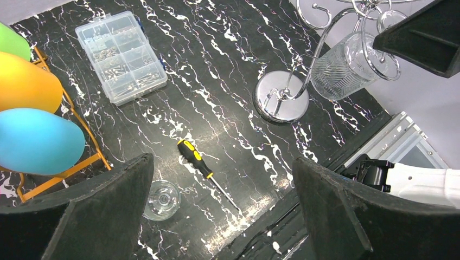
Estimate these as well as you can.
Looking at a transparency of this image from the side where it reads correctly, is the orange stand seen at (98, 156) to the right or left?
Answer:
Left.
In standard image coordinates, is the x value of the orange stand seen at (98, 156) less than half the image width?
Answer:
Yes.
